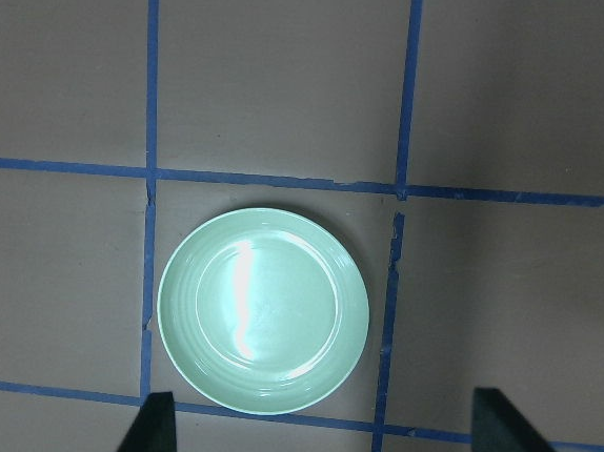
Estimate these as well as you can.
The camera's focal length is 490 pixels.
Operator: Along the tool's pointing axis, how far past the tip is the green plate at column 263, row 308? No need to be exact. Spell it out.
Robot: thirty-two centimetres
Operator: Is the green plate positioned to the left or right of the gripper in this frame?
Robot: left
